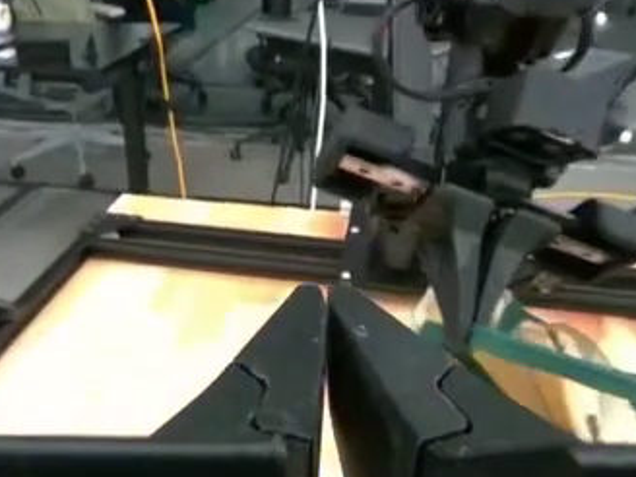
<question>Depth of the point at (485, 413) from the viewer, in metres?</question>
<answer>The depth is 0.066 m.</answer>
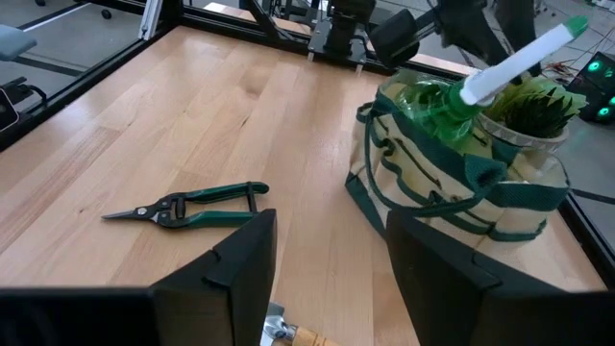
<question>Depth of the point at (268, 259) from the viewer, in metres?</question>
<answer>The depth is 0.090 m.</answer>
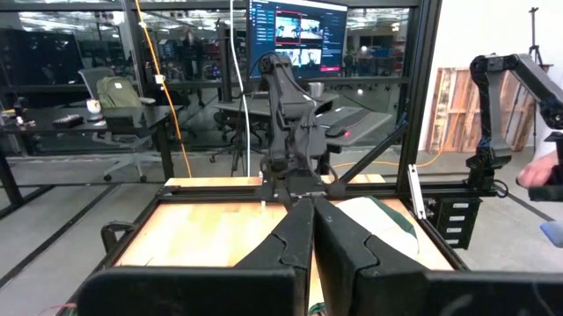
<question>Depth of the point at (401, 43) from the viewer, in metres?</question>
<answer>The depth is 3.549 m.</answer>
